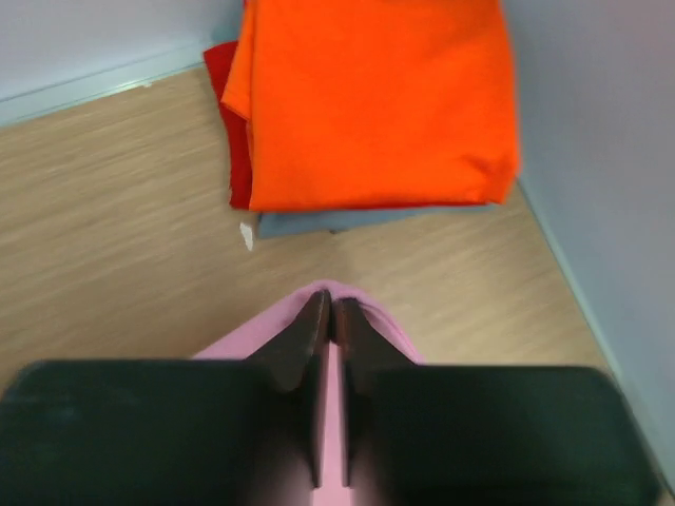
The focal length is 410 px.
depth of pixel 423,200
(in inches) 13.3
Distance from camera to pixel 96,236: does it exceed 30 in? No
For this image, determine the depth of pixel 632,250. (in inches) 16.0
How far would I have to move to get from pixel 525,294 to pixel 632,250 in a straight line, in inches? 4.3
